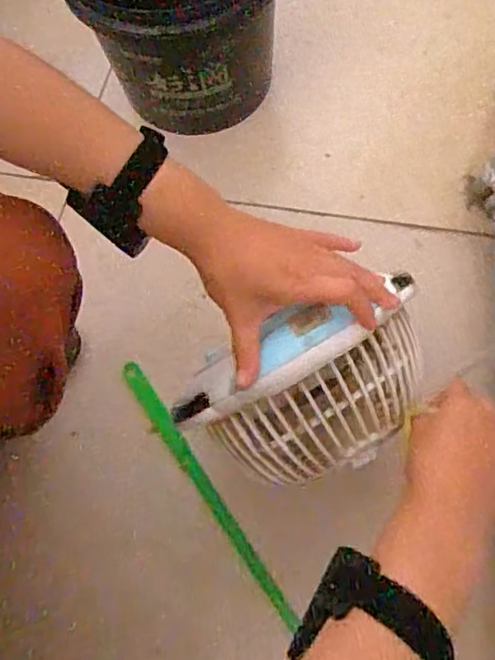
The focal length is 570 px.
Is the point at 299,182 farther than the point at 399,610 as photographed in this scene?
Yes

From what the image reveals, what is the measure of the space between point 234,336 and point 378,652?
0.660ft

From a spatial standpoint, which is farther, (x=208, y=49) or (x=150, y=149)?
(x=208, y=49)

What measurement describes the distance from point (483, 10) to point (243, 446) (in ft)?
2.69

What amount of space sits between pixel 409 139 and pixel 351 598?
0.63 metres

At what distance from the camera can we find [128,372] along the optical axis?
74.4 cm

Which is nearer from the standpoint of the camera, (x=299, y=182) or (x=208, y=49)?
(x=208, y=49)

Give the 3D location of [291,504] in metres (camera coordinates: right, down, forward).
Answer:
(0.053, 0.184, 0.735)

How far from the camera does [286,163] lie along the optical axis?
2.610 feet

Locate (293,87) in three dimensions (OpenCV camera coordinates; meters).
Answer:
(0.072, -0.383, 0.828)

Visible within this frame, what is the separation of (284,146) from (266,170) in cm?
5.0

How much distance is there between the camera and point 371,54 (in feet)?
2.75

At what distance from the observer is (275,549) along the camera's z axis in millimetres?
732

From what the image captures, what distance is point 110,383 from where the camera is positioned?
74.4cm

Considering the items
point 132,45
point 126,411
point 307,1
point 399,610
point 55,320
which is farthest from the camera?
point 307,1

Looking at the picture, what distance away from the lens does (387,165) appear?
0.79 m

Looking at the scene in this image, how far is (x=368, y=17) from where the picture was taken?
0.86 meters

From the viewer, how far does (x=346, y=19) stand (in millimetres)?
863

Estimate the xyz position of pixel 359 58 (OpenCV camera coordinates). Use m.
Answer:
(0.183, -0.443, 0.839)

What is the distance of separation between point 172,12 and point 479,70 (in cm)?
50.5

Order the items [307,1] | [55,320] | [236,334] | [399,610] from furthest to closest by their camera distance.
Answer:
[307,1], [55,320], [236,334], [399,610]

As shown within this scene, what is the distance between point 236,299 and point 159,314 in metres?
0.34

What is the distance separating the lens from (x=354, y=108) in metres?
0.81
